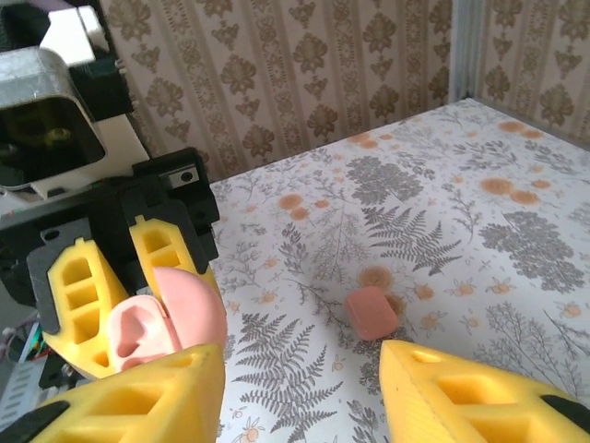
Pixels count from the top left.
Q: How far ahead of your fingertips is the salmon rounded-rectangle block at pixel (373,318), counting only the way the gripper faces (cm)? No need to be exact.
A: 22 cm
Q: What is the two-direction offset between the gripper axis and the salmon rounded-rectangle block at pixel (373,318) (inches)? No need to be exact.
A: Right: 3 in / down: 7 in
